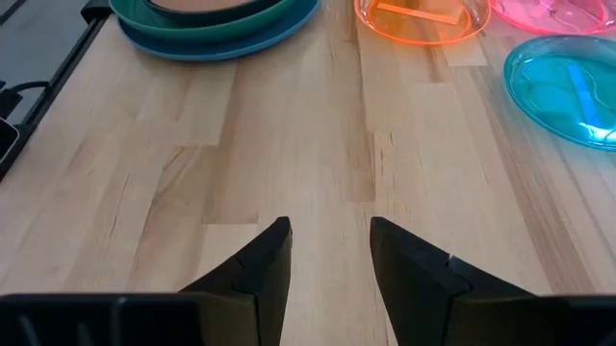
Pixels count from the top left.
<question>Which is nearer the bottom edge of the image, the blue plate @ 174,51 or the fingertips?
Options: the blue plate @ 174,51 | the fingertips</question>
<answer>the fingertips</answer>
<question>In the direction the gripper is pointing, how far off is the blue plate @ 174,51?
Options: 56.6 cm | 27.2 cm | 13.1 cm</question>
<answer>27.2 cm</answer>
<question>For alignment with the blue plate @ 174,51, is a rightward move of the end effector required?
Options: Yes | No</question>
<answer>No</answer>
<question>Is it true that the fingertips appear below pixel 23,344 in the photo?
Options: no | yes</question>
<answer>no</answer>
